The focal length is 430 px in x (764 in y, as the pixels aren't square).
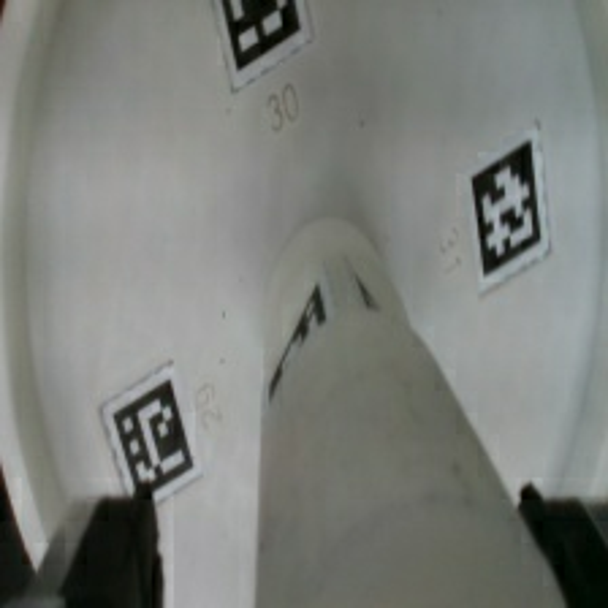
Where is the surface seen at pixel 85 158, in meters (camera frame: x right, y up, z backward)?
(-0.067, 0.024, -0.129)

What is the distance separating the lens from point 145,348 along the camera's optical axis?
0.141 meters

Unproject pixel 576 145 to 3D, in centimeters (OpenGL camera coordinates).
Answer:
(8.9, 2.9, -14.2)

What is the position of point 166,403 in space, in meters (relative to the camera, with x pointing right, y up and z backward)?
(-0.048, -0.020, -0.145)

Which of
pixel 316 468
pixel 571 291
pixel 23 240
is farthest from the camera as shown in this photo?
pixel 571 291

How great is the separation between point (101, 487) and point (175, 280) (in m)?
0.049

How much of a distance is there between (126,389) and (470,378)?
0.119 m

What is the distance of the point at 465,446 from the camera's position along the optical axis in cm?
6.2

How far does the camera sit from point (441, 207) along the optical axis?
142mm

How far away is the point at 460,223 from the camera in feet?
0.471

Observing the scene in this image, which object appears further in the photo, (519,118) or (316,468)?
(519,118)

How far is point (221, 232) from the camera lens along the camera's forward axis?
137 mm

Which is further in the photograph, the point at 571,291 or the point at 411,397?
the point at 571,291

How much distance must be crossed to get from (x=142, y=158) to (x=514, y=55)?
0.117m

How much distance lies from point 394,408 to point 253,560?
10.9cm

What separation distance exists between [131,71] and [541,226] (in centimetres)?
13.5

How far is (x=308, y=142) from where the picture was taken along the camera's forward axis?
0.135m

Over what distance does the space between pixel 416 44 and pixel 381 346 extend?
77 millimetres

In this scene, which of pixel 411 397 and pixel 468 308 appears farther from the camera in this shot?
pixel 468 308

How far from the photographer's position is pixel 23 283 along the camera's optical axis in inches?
5.25

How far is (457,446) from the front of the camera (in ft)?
0.200

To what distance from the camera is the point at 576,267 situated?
15.0 centimetres

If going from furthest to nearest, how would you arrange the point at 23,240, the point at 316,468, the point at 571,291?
the point at 571,291 → the point at 23,240 → the point at 316,468
